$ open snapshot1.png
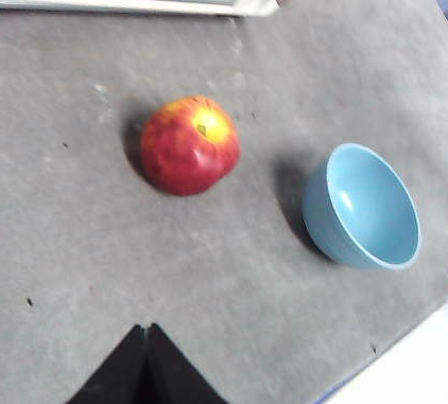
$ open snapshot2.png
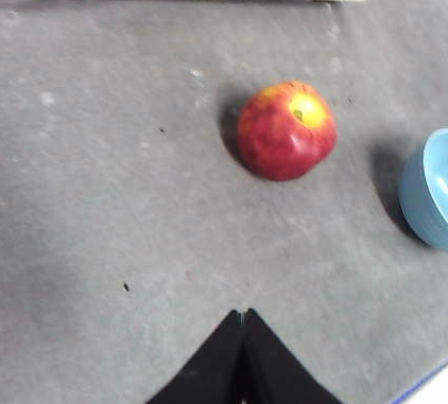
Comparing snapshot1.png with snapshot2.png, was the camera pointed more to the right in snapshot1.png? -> yes
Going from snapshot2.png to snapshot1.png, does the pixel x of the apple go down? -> yes
